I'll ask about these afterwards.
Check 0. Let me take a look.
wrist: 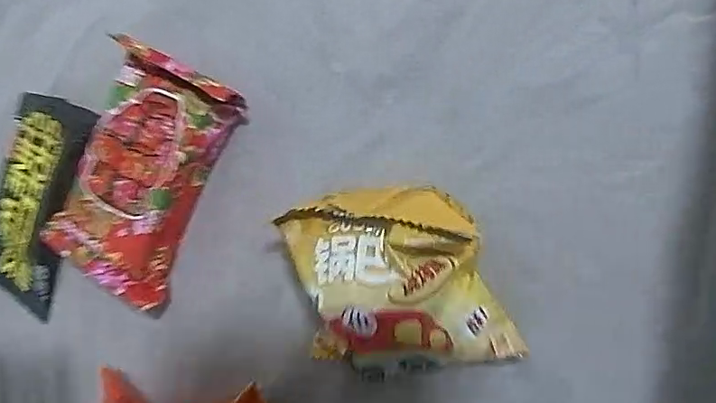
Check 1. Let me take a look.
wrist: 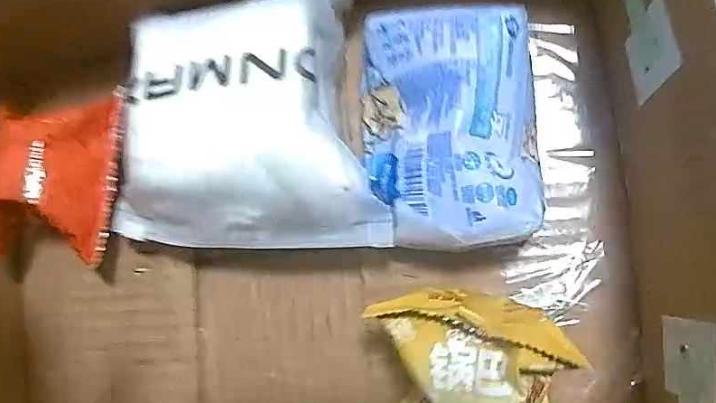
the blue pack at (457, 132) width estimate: 7cm
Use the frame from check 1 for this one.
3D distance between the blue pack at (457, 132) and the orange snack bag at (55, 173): 18cm
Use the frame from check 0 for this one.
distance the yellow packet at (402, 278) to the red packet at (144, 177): 13cm
